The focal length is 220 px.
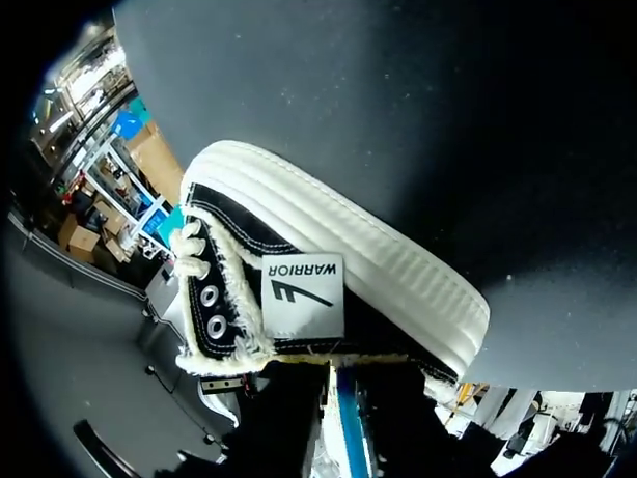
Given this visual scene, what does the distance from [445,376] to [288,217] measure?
10.2cm

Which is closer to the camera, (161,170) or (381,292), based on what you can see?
(381,292)

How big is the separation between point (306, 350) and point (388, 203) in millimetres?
68

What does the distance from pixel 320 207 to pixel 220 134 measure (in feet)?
0.353

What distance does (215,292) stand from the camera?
103 mm

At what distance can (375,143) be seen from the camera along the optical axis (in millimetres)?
66

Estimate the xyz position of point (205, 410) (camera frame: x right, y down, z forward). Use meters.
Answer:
(-1.695, 2.361, 2.077)

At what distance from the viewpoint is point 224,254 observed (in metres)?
0.110

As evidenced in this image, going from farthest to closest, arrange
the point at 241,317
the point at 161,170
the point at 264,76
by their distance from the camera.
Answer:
1. the point at 161,170
2. the point at 241,317
3. the point at 264,76

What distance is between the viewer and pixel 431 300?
0.074m

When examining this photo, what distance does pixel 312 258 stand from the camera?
9.0 cm

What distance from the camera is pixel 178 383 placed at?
2.139 metres

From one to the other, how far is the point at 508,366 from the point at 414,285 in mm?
135

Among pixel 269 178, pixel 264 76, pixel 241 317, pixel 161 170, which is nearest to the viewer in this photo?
pixel 264 76

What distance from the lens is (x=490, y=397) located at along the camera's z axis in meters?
0.946

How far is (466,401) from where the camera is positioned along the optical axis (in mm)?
1689

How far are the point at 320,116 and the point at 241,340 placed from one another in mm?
95

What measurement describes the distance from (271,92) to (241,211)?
0.064 metres

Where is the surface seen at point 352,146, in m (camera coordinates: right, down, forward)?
(0.012, -0.034, 0.074)

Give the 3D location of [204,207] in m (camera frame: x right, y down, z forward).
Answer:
(-0.074, -0.021, 0.127)

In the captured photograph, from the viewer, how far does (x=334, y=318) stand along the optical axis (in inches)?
3.23

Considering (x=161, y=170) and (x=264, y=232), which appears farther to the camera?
(x=161, y=170)
